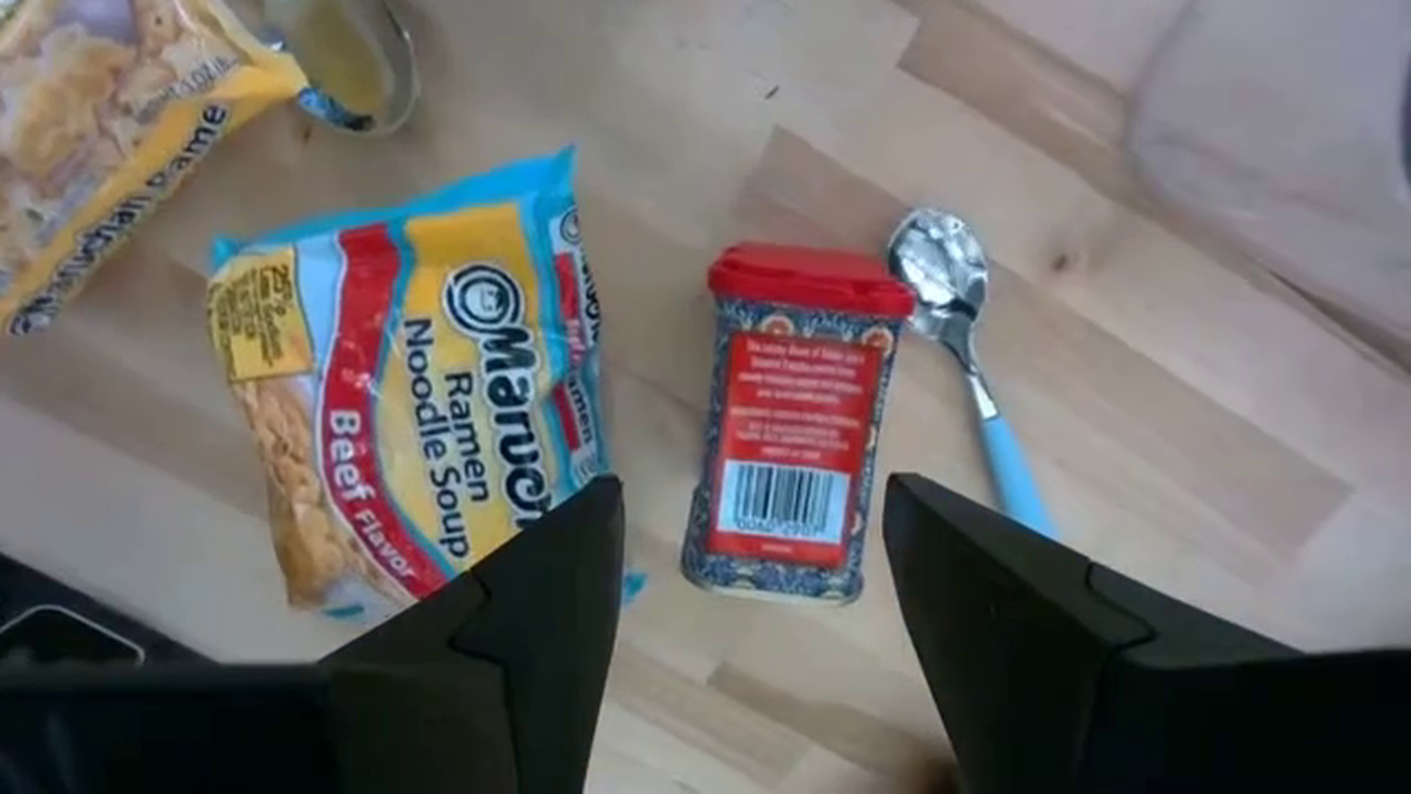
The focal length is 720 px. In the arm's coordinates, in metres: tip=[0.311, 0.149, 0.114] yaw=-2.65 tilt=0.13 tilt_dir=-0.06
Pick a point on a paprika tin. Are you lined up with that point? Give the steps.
Paprika tin: pixel (810, 301)
Spot straight below the gripper: (777, 402)
Error right in the picture ≈ 0.006 m
Error up in the picture ≈ 0.023 m
Picture right, in the arm's axes = (cos(yaw), sin(yaw)) = (cos(-2.65), sin(-2.65)) = (-0.882, -0.472)
Picture up, in the arm's axes = (-sin(yaw), cos(yaw)) = (0.472, -0.882)
Move = error right * picture right + error up * picture up = 0.006 * (-0.882, -0.472) + 0.023 * (0.472, -0.882) = (0.006, -0.023) m
New position = tip + move = (0.311, 0.149) + (0.006, -0.023) = (0.317, 0.126) m
Length of the move = sqrt(0.006^2 + (-0.023)^2) = 0.024 m
Lined up (within 0.02 m)? 0.024 >= 0.02, so no
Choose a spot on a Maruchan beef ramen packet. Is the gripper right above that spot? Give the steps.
Maruchan beef ramen packet: pixel (404, 316)
Spot straight below the gripper: (777, 402)
Error right in the picture ≈ -0.101 m
Error up in the picture ≈ 0.012 m
Picture right, in the arm's axes = (cos(yaw), sin(yaw)) = (cos(-2.65), sin(-2.65)) = (-0.882, -0.472)
Picture up, in the arm's axes = (-sin(yaw), cos(yaw)) = (0.472, -0.882)
Move = error right * picture right + error up * picture up = -0.101 * (-0.882, -0.472) + 0.012 * (0.472, -0.882) = (0.095, 0.037) m
New position = tip + move = (0.311, 0.149) + (0.095, 0.037) = (0.406, 0.186) m
Length of the move = sqrt(0.095^2 + 0.037^2) = 0.102 m
Lined up (within 0.02 m)? 0.102 >= 0.02, so no
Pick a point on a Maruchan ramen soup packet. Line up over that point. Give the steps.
Maruchan ramen soup packet: pixel (135, 76)
Spot straight below the gripper: (777, 402)
Error right in the picture ≈ -0.162 m
Error up in the picture ≈ 0.073 m
Picture right, in the arm's axes = (cos(yaw), sin(yaw)) = (cos(-2.65), sin(-2.65)) = (-0.882, -0.472)
Picture up, in the arm's axes = (-sin(yaw), cos(yaw)) = (0.472, -0.882)
Move = error right * picture right + error up * picture up = -0.162 * (-0.882, -0.472) + 0.073 * (0.472, -0.882) = (0.177, 0.012) m
New position = tip + move = (0.311, 0.149) + (0.177, 0.012) = (0.488, 0.161) m
Length of the move = sqrt(0.177^2 + 0.012^2) = 0.177 m
Lined up before the move (within 0.02 m)? 0.177 >= 0.02, so no
